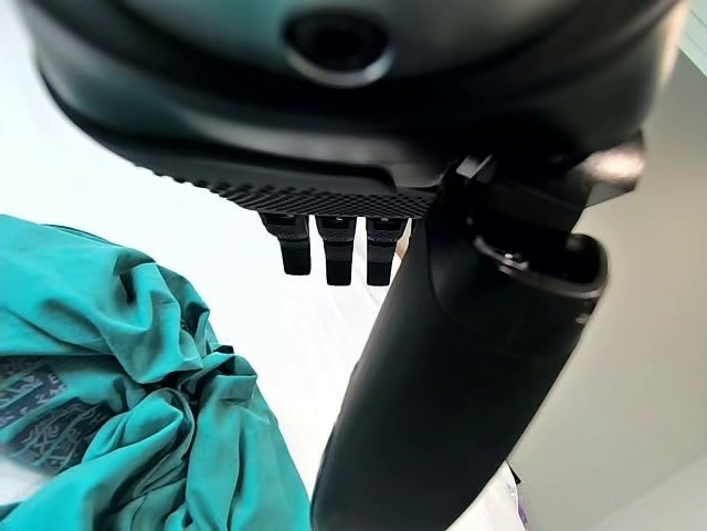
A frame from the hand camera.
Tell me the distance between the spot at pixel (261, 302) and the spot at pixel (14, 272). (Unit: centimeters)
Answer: 25.2 cm
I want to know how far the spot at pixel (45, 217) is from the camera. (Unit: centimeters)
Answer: 24.3 cm
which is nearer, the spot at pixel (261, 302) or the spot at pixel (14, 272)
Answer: the spot at pixel (14, 272)
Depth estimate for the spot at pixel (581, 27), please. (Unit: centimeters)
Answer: 4.1 cm
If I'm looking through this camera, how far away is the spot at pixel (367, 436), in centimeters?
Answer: 7.6 cm
